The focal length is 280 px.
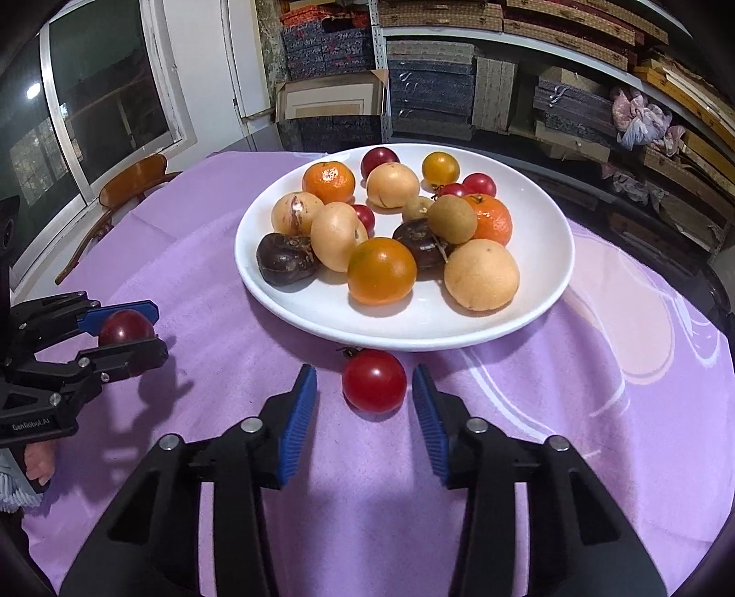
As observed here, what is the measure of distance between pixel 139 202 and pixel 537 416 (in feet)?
4.325

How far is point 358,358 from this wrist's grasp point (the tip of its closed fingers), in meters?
0.011

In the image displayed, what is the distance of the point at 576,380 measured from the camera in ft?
0.418

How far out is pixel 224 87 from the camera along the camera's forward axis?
100.5cm

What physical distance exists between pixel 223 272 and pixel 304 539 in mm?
202

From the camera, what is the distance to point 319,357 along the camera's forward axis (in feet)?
0.522

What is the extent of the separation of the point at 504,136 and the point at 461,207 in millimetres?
1204

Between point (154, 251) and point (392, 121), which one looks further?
point (392, 121)

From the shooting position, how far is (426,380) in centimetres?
10.4

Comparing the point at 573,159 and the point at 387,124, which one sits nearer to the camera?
the point at 573,159

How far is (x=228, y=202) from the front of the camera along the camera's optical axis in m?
0.315

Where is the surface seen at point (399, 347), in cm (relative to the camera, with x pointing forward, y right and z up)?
(11.8, 1.6, -1.9)

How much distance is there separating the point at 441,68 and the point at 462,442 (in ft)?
4.466

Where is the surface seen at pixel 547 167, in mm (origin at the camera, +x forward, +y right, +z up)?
(940, 809, 585)

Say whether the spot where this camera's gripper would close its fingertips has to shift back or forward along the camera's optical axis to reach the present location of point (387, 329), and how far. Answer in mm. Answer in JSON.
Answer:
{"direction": "forward", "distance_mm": 27}

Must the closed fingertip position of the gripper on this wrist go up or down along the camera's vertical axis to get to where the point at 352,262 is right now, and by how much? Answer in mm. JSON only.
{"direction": "up", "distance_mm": 58}

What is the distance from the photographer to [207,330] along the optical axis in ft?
0.589

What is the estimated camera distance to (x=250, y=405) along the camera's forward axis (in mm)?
143

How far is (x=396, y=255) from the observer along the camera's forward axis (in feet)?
0.492

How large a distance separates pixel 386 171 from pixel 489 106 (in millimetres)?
1142

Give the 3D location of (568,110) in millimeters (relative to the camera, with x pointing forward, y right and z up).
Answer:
(704, 820, 763)

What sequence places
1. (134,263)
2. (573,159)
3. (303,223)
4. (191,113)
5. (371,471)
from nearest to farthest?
1. (371,471)
2. (303,223)
3. (134,263)
4. (573,159)
5. (191,113)

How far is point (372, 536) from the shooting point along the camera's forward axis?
0.095 meters

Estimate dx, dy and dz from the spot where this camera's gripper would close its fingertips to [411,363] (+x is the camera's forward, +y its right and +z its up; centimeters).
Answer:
(1.9, 2.5, 0.3)

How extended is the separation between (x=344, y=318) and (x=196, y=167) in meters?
0.534

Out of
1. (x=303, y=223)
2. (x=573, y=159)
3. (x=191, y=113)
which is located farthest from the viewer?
(x=191, y=113)
